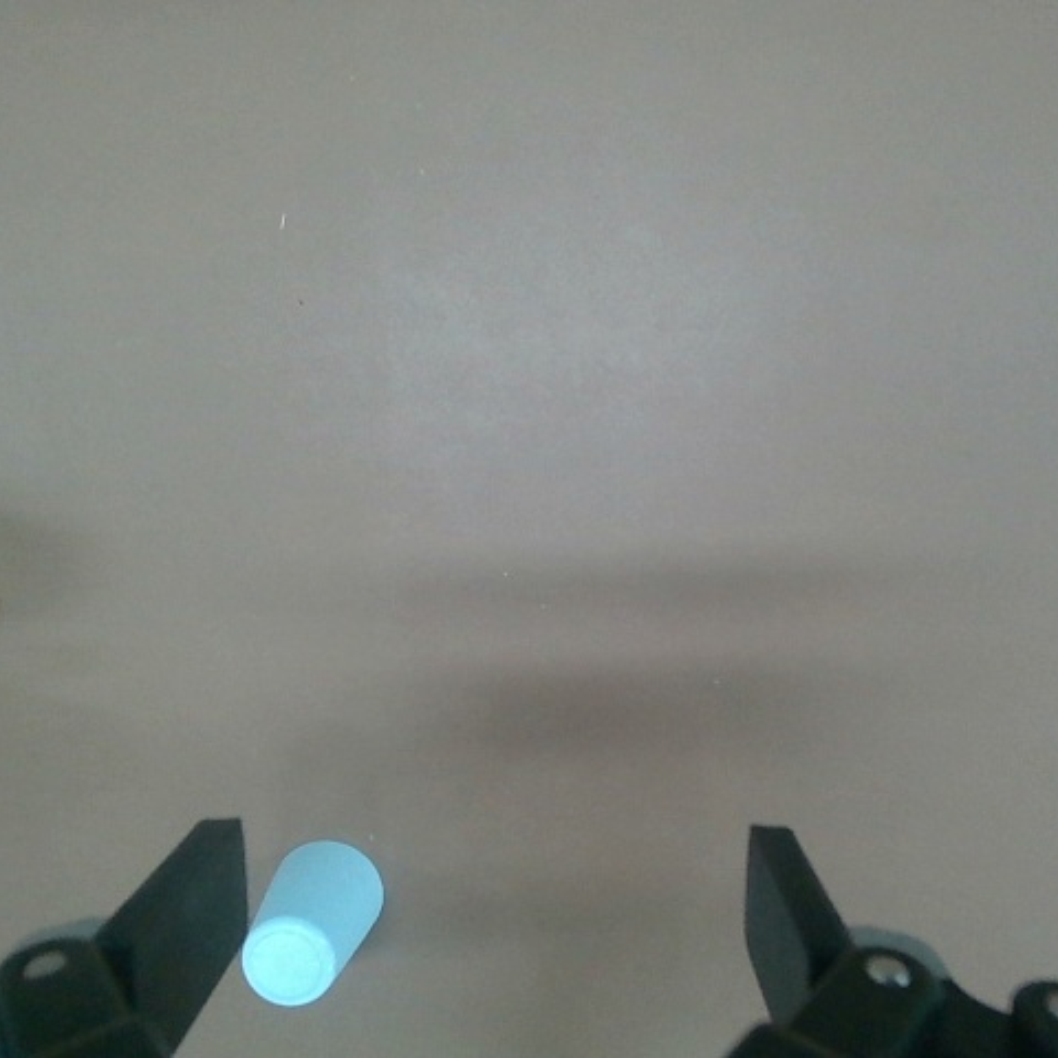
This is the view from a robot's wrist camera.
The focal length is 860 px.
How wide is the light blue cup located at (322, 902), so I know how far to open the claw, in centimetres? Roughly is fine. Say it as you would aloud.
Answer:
six centimetres
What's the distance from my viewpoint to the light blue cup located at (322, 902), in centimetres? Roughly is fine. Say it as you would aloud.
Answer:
fifty-two centimetres
